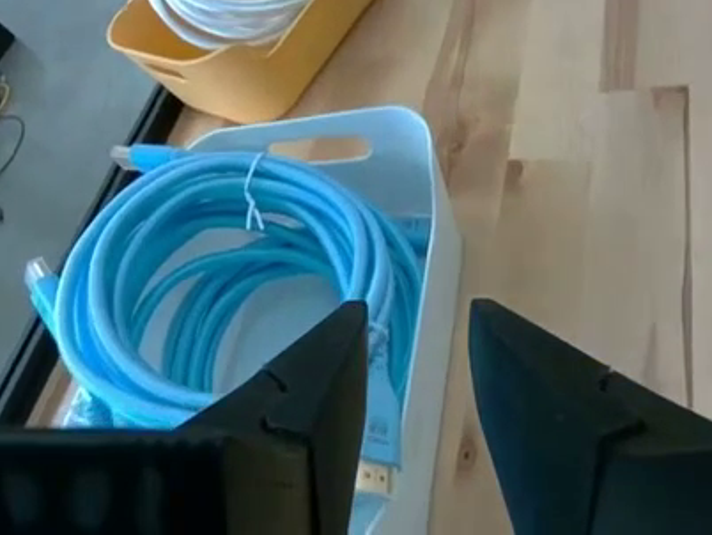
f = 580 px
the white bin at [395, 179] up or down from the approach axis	down
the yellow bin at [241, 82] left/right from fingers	0.088 m to the left
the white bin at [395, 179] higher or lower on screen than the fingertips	higher
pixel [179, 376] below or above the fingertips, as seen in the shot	below
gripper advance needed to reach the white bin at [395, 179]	0.187 m
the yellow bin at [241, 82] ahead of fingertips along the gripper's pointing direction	0.289 m
